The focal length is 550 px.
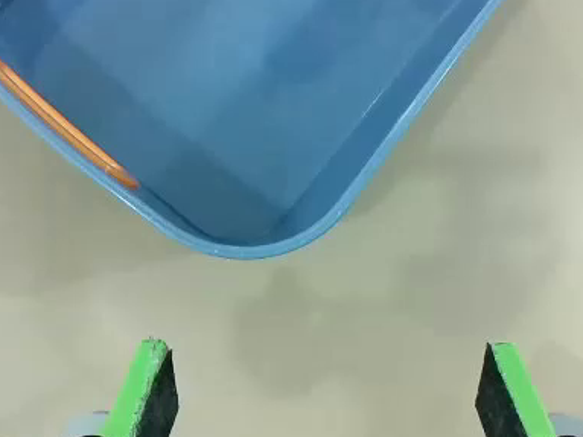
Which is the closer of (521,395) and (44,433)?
(521,395)

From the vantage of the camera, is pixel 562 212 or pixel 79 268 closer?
pixel 79 268

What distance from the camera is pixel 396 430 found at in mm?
255

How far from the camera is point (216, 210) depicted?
0.819 ft

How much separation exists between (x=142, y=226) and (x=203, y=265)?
3.4 cm

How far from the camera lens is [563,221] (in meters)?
0.277

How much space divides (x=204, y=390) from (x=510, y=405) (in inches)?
6.60

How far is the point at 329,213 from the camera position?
16.4 centimetres

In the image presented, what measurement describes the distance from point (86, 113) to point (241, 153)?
7.7cm

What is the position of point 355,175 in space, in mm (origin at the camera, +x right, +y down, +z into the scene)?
(20, -13, 170)

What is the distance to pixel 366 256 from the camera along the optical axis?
0.262 m

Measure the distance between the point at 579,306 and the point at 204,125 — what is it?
8.68 inches

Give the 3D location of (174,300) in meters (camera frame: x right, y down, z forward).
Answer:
(-0.054, 0.038, 0.249)

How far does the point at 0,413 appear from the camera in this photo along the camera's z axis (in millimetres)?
233

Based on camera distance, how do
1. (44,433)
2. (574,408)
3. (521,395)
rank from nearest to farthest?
1. (521,395)
2. (44,433)
3. (574,408)

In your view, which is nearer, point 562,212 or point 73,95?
point 73,95

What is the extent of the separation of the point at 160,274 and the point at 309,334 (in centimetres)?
7.5

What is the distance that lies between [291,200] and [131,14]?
123 millimetres

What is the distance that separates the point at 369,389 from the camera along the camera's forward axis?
25.5 cm

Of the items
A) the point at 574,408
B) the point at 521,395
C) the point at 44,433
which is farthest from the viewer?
the point at 574,408

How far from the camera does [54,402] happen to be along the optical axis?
23.7cm

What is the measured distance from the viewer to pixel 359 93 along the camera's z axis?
26.4cm

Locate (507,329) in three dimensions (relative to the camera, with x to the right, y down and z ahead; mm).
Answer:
(111, 58, 267)
